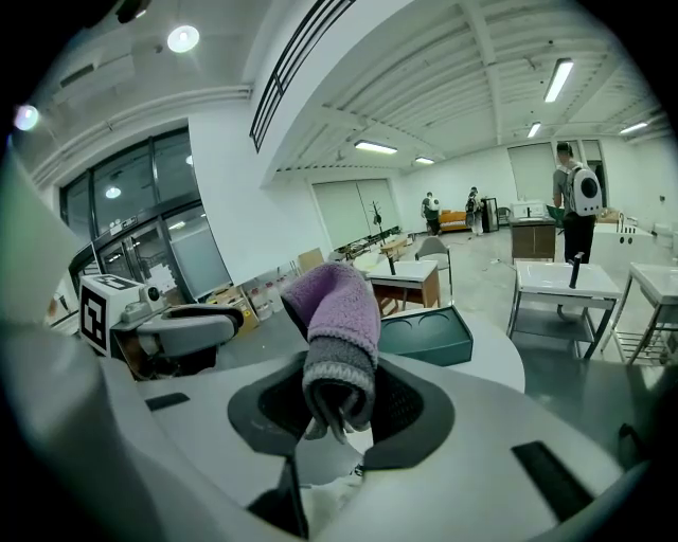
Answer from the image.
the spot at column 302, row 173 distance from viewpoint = 3.45 m
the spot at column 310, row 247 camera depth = 3.70 m
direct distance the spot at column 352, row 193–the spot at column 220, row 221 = 3.58 m
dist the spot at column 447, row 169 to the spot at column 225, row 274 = 6.80 m
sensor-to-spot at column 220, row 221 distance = 2.52 m
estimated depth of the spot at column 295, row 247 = 3.46 m
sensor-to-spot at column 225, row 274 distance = 2.79 m
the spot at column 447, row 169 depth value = 4.09 m
